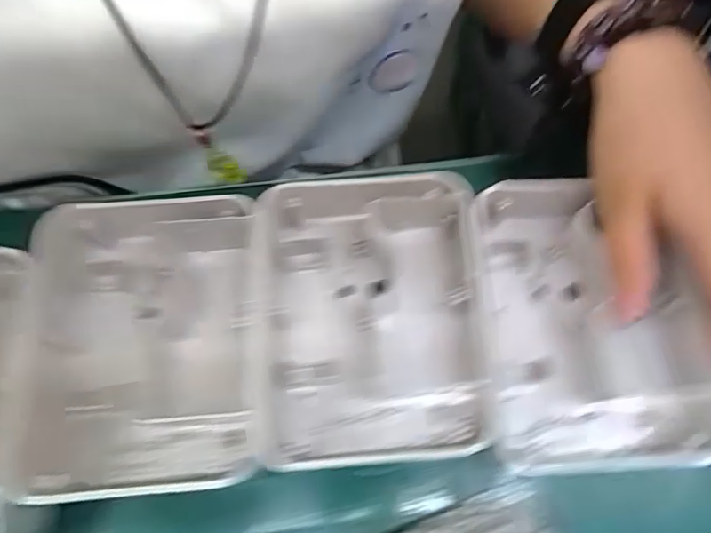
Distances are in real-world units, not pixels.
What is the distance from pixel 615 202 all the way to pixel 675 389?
0.292 feet

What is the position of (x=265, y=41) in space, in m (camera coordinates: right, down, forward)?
(-0.035, -0.089, 0.215)

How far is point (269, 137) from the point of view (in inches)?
10.78

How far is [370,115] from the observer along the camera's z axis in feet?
1.14

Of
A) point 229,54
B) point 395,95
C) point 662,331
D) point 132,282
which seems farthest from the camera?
point 395,95

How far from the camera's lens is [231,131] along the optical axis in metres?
0.26

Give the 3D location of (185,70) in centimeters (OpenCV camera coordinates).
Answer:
(-6.7, -7.7, 21.8)

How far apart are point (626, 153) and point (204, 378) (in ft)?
0.71

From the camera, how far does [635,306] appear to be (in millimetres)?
218

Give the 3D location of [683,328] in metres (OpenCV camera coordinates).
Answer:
(0.143, 0.027, 0.225)

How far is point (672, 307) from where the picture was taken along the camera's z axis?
9.04 inches

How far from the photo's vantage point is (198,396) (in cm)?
25.9

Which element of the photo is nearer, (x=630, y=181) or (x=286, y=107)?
(x=630, y=181)

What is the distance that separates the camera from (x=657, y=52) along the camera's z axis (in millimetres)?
213

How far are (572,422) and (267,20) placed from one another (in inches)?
8.56

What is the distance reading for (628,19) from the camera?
0.720ft

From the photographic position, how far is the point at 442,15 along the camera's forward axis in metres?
0.29

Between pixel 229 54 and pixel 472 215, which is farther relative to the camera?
pixel 472 215

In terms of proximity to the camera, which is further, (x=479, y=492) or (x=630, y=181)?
(x=479, y=492)

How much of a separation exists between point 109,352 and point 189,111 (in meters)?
0.13

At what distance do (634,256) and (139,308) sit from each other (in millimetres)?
234

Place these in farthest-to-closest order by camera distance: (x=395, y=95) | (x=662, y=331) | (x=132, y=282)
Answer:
1. (x=395, y=95)
2. (x=132, y=282)
3. (x=662, y=331)

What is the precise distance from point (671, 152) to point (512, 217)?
75 mm
